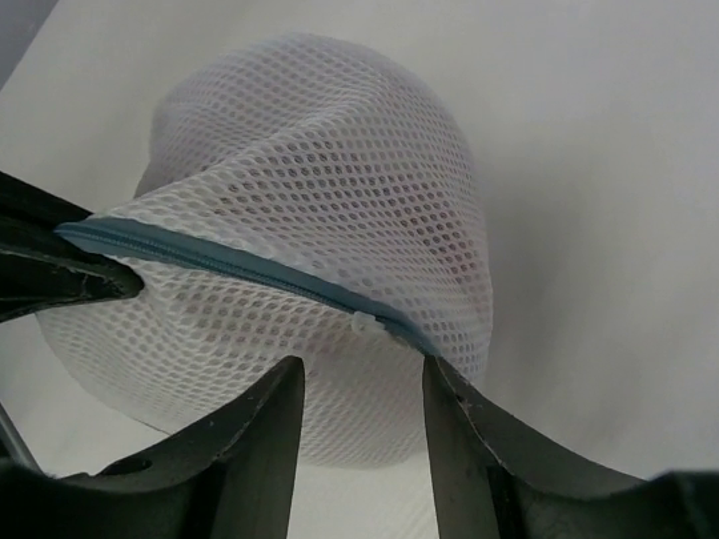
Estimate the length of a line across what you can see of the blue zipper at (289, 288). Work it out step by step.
True span ≈ 10.0 cm
Edges: (70, 222), (418, 327)
Apparent span = √((418 − 70)² + (327 − 222)²) = 363 px
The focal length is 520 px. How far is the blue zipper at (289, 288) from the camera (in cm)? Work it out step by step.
Distance = focal length × true span ÷ apparent span = 520 × 10.0 ÷ 363 = 14.3 cm
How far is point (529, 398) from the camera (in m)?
0.262
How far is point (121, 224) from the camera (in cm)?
13.4
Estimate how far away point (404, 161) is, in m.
0.183
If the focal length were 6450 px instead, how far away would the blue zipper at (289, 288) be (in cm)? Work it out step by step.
Distance = focal length × true span ÷ apparent span = 6450 × 10.0 ÷ 363 = 177.7 cm
